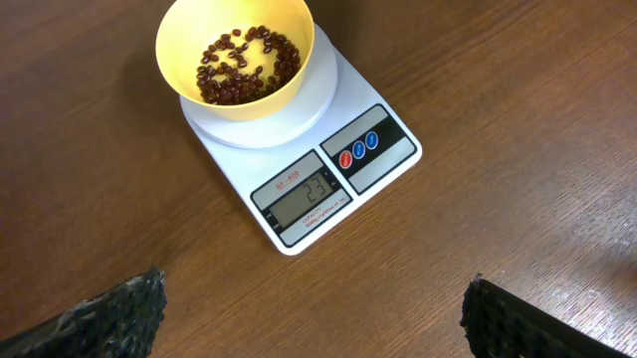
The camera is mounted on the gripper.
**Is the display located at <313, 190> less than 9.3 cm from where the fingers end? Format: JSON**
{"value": false}

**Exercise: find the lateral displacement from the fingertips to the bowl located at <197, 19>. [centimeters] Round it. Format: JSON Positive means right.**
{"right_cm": -10}

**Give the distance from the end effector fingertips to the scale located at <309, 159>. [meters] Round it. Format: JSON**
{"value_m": 0.19}

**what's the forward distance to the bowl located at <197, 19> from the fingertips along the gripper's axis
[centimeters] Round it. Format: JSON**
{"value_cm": 23}

